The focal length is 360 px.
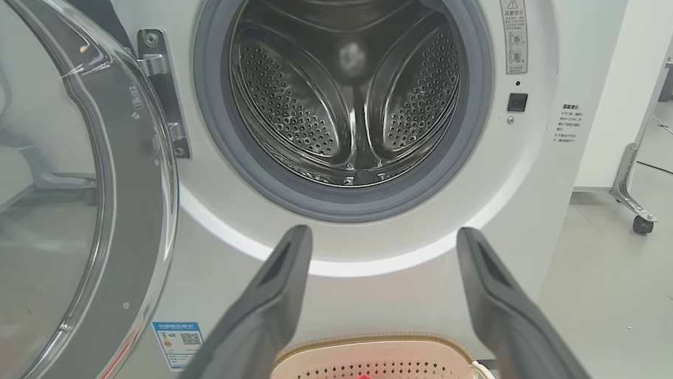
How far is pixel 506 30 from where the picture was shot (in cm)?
37.9

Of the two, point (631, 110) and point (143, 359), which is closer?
point (143, 359)

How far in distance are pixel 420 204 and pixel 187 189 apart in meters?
0.300

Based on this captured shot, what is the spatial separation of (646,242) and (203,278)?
1167mm

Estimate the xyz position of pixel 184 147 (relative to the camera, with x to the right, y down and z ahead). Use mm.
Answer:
(-178, -49, 462)

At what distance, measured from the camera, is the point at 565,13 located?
0.352 metres

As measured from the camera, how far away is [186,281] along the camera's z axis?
0.541 metres

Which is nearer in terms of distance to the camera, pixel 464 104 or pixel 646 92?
pixel 464 104

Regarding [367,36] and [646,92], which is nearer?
[367,36]

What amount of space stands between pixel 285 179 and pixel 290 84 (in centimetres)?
12.6

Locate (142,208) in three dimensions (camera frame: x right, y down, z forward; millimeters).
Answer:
(-157, 16, 321)

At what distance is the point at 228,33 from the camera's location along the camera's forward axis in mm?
412

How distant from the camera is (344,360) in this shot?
0.517m

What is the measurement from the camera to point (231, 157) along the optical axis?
1.542ft

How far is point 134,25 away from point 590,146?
1.209 metres

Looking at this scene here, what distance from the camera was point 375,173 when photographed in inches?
18.49

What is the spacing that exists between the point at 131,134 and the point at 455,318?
0.517 meters

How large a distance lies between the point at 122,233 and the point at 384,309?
0.378m

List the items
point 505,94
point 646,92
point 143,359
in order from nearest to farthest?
point 505,94
point 143,359
point 646,92

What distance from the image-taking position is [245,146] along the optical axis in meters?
0.468

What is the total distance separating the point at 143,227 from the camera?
0.321 metres

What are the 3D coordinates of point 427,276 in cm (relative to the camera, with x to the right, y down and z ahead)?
(13.8, 13.3, 53.4)

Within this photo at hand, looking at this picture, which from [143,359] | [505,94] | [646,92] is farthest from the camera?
[646,92]
